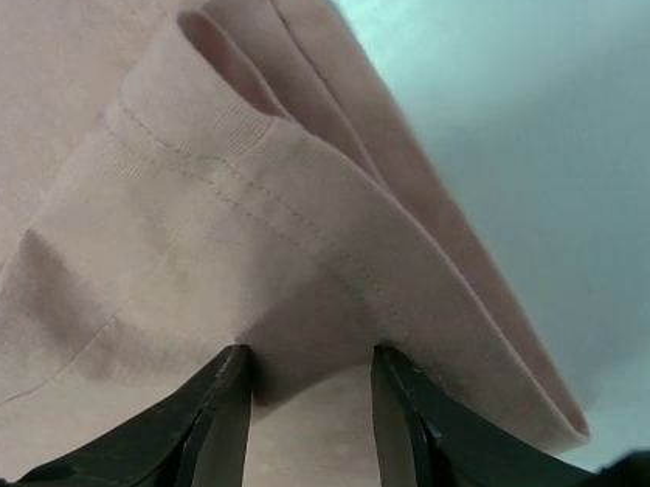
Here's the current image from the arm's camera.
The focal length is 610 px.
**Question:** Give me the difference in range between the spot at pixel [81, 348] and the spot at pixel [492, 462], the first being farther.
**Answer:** 8.2 centimetres.

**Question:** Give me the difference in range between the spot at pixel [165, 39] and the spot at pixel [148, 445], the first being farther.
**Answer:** 4.3 centimetres.

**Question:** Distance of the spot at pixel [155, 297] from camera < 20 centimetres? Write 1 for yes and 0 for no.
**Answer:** 1

